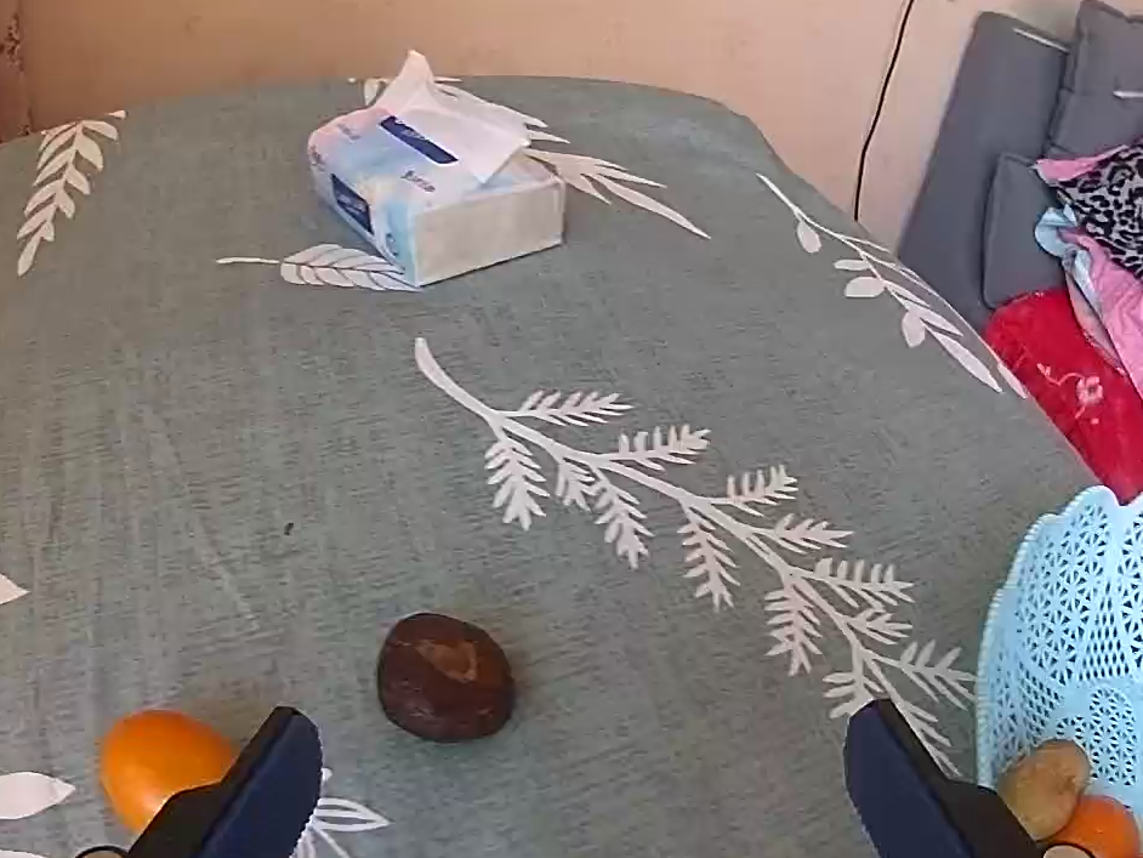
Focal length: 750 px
<question>Which is farther out, the small oval orange fruit at (154,756) or the dark brown fruit at (444,680)?</question>
<answer>the dark brown fruit</answer>
<question>Quick check: width of the dark brown fruit at (444,680) in cm?</question>
<answer>4.0 centimeters</answer>
<question>What's the depth to the light blue lattice basket at (1138,636) in cm?</question>
<answer>24.6 centimeters</answer>
